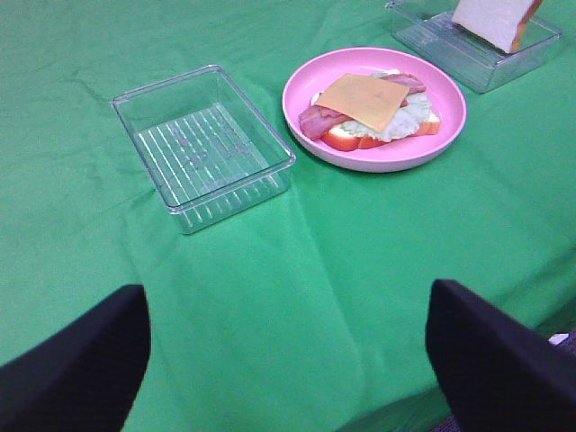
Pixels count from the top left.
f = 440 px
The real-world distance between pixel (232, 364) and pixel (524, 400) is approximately 0.305m.
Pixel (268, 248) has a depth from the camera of 0.424m.
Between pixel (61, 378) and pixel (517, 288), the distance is 0.411m.
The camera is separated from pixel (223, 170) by 0.492m.
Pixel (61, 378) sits 0.076m from the camera.
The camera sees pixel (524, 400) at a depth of 0.078m.
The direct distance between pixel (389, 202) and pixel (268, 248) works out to 0.136m.
